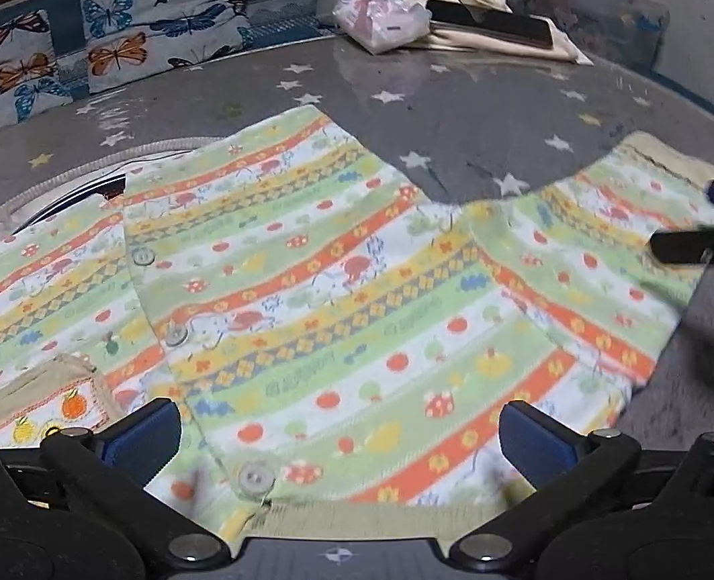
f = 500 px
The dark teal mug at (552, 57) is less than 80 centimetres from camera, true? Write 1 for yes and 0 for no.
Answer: This photo doesn't show any dark teal mug.
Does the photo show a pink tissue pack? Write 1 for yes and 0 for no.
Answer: 1
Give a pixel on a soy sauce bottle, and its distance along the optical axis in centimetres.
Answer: I can't find the soy sauce bottle in this picture.
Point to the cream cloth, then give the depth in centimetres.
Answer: (497, 45), 52 centimetres
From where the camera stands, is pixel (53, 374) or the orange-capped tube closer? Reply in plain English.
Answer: I can't tell, because I don't see any orange-capped tube.
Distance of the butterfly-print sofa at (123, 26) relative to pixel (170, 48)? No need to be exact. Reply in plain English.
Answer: Just about 19 centimetres.
